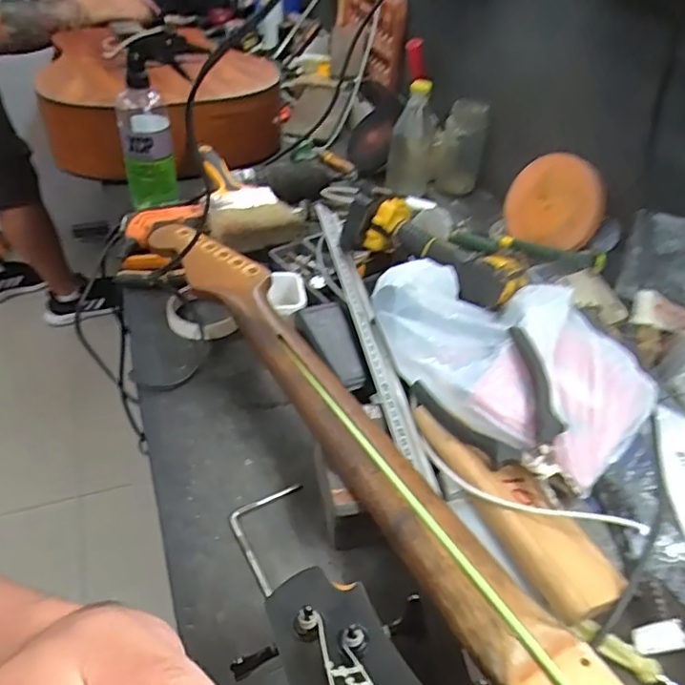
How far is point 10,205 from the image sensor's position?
1.55m

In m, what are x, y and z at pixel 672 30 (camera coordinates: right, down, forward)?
(0.282, -0.267, 0.483)

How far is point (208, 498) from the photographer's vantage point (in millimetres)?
483

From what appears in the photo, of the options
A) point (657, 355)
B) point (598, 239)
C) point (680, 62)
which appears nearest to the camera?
point (680, 62)

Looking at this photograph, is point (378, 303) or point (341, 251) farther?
point (341, 251)

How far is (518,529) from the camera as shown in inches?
16.43

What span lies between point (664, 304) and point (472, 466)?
313mm

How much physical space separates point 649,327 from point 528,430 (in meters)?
0.25

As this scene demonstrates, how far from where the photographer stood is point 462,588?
352mm

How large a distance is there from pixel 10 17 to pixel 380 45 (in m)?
0.75

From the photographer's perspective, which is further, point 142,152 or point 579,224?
point 142,152

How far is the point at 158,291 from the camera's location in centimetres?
67.4

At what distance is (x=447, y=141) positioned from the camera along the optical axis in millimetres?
905

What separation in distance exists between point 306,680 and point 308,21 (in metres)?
1.35

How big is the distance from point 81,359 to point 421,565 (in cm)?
162.2

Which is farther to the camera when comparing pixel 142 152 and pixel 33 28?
pixel 33 28

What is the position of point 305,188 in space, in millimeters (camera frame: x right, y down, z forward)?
(-58, -242, 885)

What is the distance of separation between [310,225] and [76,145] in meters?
0.47

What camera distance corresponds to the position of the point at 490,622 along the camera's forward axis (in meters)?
0.34

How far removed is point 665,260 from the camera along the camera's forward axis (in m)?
0.62

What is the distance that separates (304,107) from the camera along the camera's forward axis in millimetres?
1128

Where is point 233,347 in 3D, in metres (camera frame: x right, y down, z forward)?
(-0.121, 0.006, 0.627)

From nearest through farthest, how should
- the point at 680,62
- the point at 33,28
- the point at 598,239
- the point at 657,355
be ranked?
the point at 680,62
the point at 657,355
the point at 598,239
the point at 33,28
